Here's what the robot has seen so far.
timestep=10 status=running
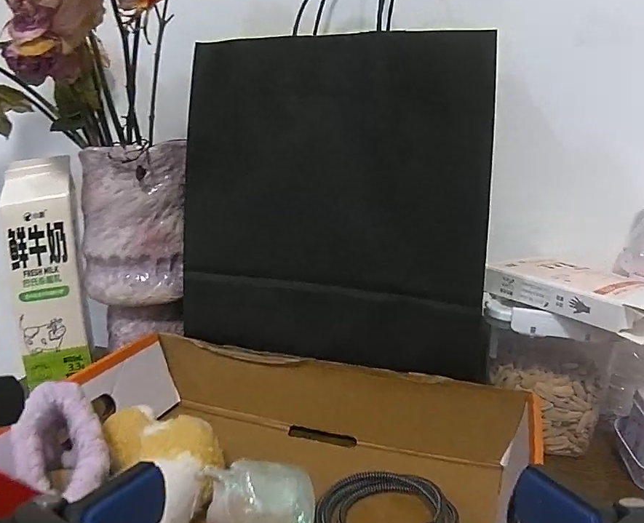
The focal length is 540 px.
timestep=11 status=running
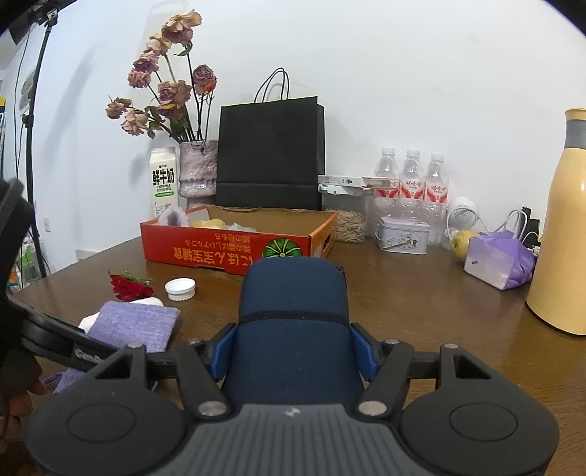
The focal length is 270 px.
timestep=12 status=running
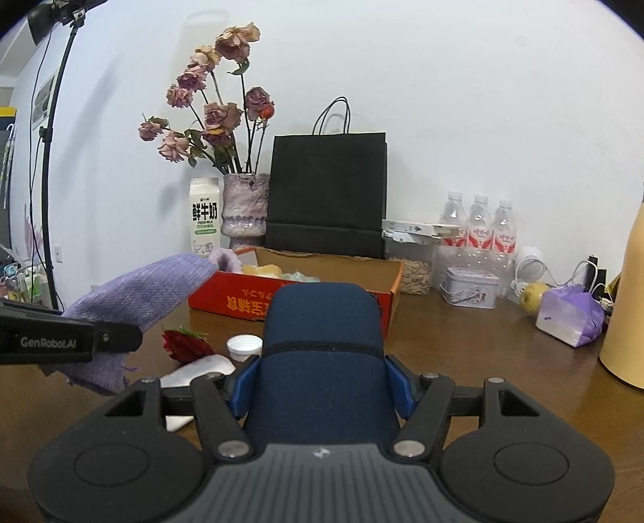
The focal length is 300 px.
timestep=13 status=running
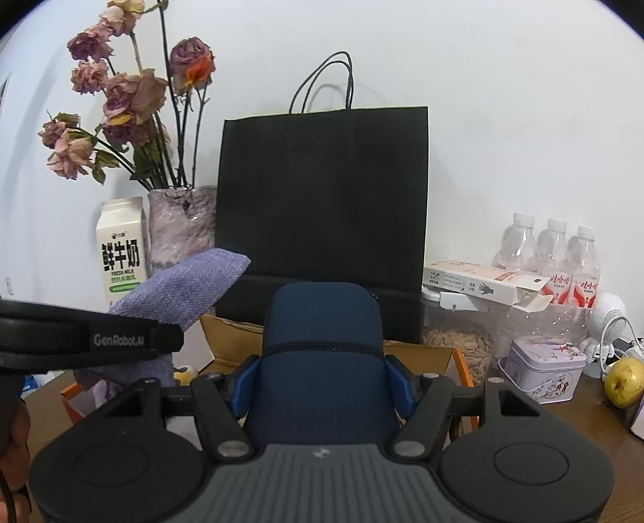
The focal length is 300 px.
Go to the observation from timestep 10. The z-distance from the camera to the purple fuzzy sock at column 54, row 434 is 29.7 centimetres.
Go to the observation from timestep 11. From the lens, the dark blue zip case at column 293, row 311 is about 13.5 centimetres away.
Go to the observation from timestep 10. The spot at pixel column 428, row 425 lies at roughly 39.3 centimetres from the camera.
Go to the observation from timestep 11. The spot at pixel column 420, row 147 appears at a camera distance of 57.4 centimetres.
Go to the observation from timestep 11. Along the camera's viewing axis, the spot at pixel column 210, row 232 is 39.8 centimetres out.
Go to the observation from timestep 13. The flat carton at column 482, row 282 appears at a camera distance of 28.1 centimetres.
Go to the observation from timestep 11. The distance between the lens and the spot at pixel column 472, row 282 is 39.3 centimetres.
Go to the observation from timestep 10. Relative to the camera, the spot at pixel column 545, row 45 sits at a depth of 43.1 centimetres.
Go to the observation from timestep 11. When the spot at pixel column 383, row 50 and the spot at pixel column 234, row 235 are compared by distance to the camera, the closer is the spot at pixel column 234, row 235.
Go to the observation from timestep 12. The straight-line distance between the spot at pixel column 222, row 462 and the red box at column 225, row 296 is 40.2 centimetres.
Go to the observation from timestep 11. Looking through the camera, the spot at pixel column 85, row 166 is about 88.4 centimetres away.
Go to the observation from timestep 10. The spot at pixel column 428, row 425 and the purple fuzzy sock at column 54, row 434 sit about 26.9 centimetres from each other.
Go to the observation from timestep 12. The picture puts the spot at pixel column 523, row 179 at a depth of 55.2 centimetres.
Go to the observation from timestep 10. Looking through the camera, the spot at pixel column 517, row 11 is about 43.2 centimetres away.
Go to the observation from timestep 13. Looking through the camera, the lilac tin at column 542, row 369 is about 27.2 centimetres away.
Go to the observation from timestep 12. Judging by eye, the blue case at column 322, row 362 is 12.4 centimetres from the camera.
